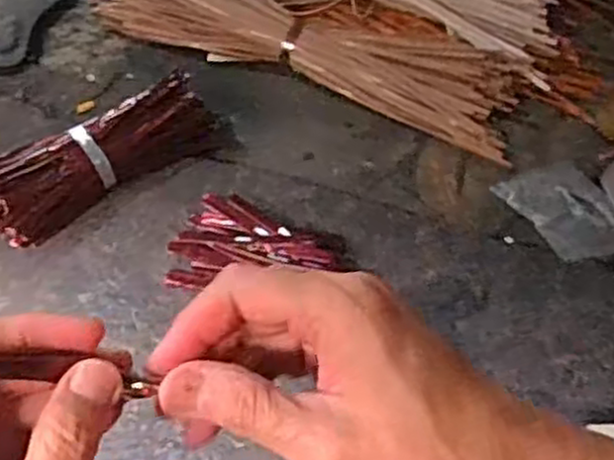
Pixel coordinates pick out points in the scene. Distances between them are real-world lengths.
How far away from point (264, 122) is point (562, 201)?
33.8 centimetres

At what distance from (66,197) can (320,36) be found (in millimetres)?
374

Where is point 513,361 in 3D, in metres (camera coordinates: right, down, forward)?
(0.189, 0.119, 0.736)

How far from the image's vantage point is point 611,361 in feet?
2.39

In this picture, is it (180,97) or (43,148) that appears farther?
(180,97)

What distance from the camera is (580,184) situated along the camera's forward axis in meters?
0.86

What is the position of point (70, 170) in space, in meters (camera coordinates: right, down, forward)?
(-0.241, -0.062, 0.767)

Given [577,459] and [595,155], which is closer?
[577,459]

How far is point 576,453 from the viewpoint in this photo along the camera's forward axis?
0.28 meters

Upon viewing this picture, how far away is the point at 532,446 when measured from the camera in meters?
0.28

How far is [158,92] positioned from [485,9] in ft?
1.36

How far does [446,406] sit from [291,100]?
680 millimetres

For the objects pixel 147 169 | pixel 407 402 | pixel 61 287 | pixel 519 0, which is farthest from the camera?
pixel 519 0

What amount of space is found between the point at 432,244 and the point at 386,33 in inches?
12.23

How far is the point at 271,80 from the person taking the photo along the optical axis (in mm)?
927

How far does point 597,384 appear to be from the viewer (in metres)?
0.72

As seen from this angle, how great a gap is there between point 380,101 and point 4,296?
0.48m

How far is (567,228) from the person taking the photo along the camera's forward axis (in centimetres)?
80.6

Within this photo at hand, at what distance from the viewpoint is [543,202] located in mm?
835

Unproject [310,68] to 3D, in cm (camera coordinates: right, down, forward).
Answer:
(0.3, -20.0, 93.0)

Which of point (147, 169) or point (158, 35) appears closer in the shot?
point (147, 169)

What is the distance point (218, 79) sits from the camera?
0.93m

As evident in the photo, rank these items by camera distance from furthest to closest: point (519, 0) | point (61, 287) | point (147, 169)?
point (519, 0)
point (147, 169)
point (61, 287)
